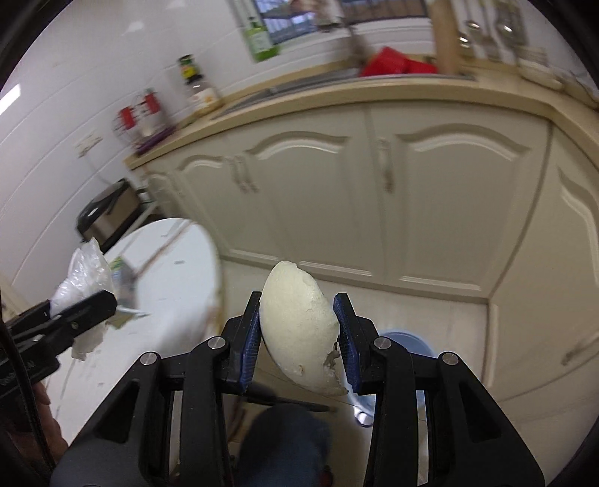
The pale bun located at x=300, y=330 lies at roughly 8.7 centimeters from the camera.
From where the picture was taken, point x=368, y=80 is about 39.8 centimeters away.
The camera is separated from the cream cabinets located at x=337, y=195 by 64.4 centimeters.
The distance from the camera to point x=261, y=56 exceeds that to point x=371, y=62 by 39.6 centimeters.
Point x=318, y=369 appears at a camera distance of 8.3 centimeters.
